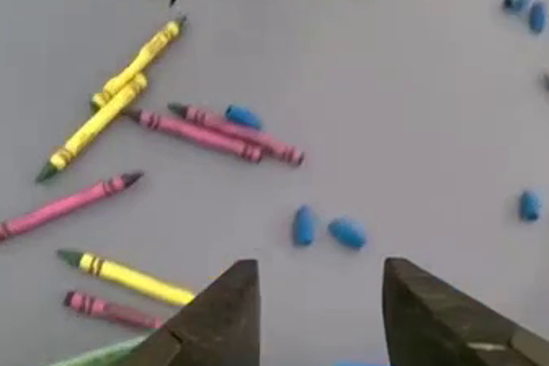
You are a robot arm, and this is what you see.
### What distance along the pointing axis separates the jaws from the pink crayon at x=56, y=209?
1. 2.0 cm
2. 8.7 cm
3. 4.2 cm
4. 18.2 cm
4.

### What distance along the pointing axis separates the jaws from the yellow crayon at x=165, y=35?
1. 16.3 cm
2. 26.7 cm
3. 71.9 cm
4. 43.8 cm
2.

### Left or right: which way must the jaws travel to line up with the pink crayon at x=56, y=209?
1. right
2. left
2.

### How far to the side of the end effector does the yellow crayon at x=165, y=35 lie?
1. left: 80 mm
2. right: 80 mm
1.

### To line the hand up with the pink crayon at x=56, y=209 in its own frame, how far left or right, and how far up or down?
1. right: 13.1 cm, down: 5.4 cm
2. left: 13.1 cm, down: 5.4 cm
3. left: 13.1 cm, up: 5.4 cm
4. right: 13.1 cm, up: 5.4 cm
2.

